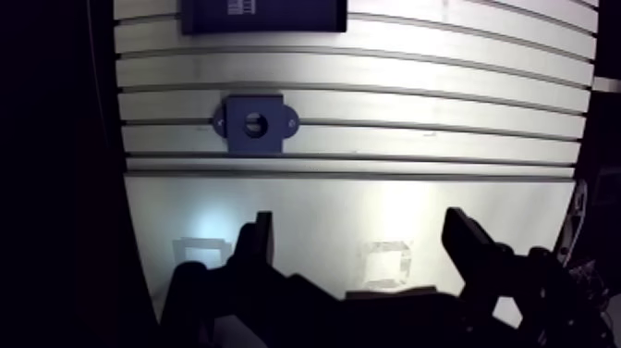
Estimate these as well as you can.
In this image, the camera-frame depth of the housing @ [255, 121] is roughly 487 mm.
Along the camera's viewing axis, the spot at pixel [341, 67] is 460 mm out.
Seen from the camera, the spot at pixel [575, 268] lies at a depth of 1778 mm.
